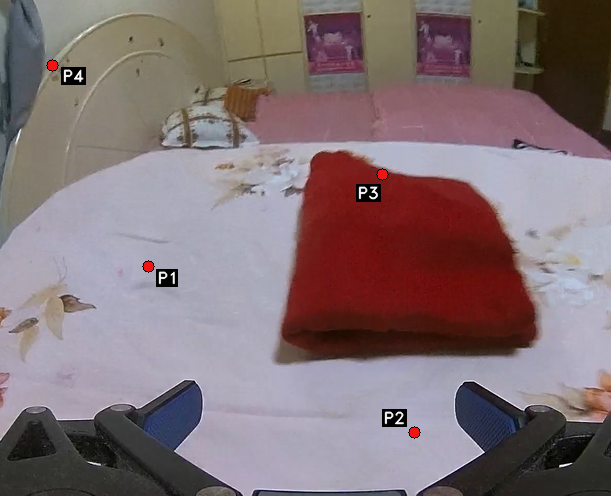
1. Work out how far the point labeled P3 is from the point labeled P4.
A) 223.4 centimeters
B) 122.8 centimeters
B
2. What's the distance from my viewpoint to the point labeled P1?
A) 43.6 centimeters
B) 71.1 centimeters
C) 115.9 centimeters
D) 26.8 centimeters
A
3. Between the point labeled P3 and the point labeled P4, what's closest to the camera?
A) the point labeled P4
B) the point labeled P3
B
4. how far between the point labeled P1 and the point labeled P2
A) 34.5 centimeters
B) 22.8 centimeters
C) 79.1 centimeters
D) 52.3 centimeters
A
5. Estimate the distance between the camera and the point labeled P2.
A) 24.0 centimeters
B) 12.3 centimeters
A
